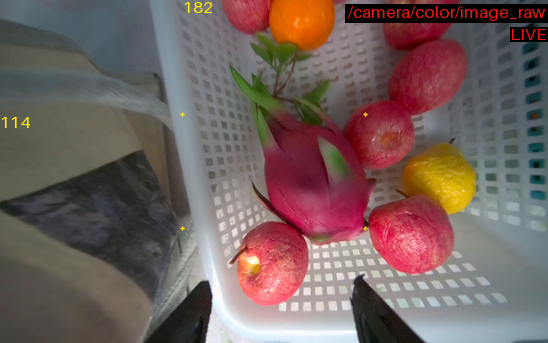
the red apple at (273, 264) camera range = 14.1 centimeters
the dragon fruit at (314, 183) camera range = 14.4 centimeters
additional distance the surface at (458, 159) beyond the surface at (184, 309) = 9.2 centimeters
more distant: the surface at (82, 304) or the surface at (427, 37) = The surface at (427, 37)
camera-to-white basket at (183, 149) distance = 14.5 centimeters
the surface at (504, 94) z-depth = 14.5 centimeters
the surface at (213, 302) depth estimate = 15.5 centimeters
